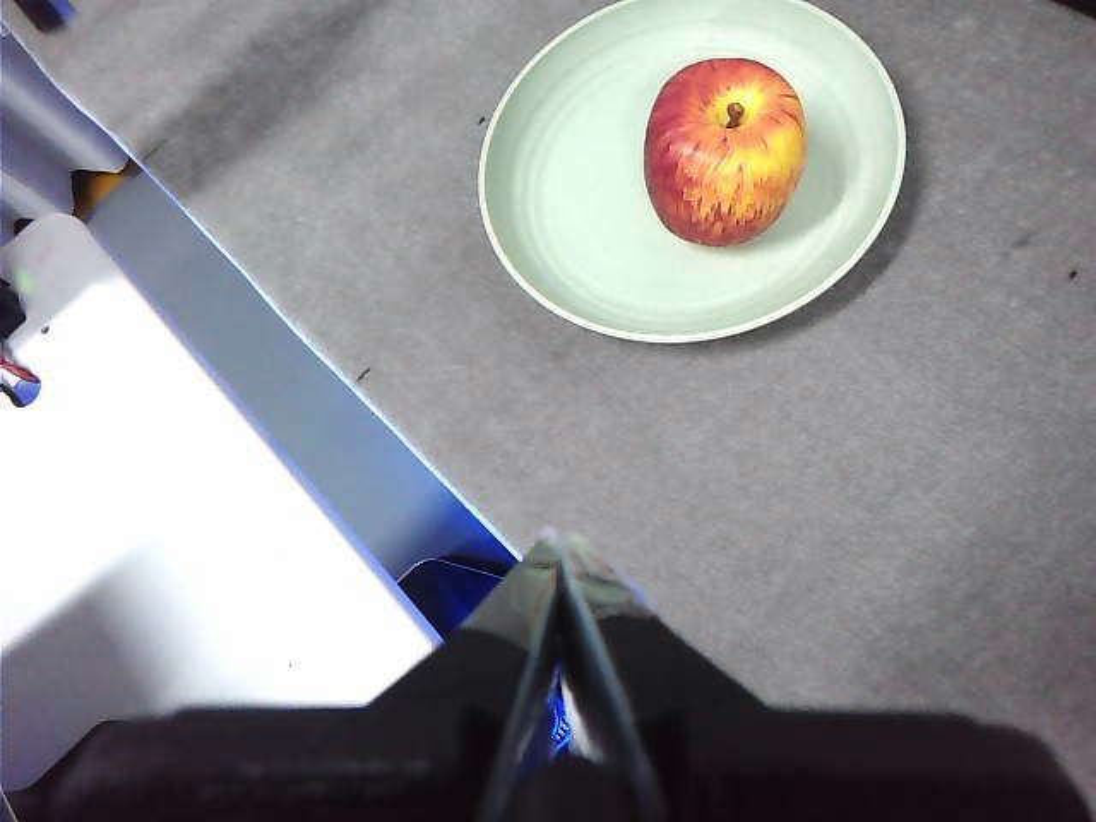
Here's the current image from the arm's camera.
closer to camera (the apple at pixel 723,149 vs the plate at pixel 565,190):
apple
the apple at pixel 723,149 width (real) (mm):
69
